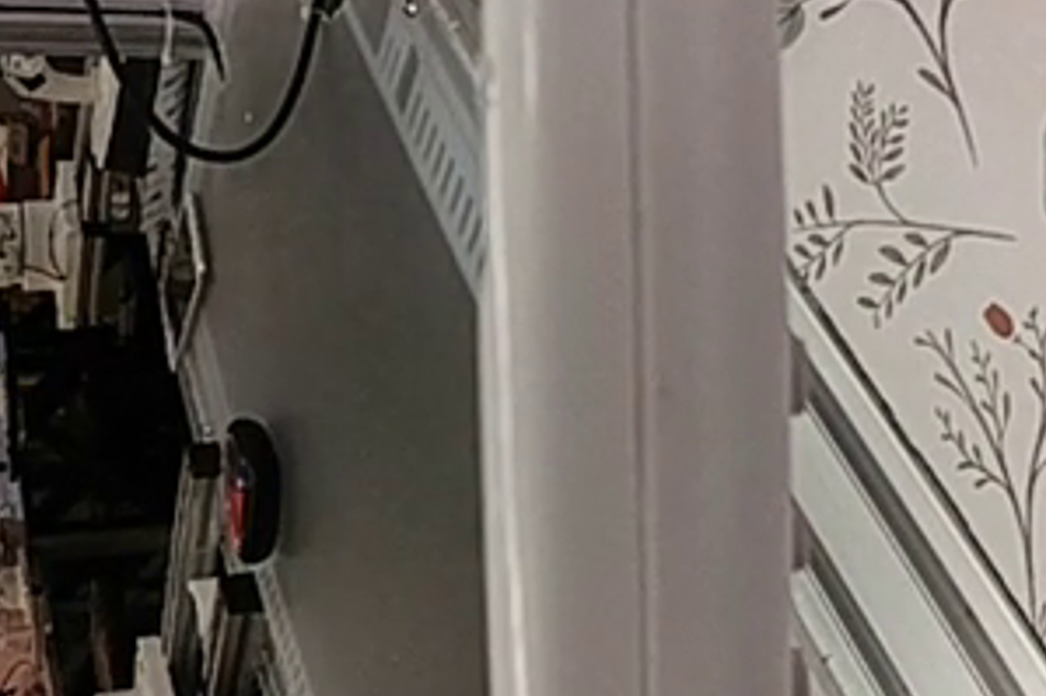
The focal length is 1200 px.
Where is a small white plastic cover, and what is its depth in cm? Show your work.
Location: (634, 299)
Edges: (488, 466), (785, 466)
Size in pixels = 785 - 488 = 297 px
True size ~ 1.5 cm
Depth = focal length * true size / size in pixels = 1200 * 1.5 / 297 = 6.1 cm
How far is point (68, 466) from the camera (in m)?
3.444
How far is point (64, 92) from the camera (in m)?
1.207
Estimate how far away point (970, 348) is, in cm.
24.8
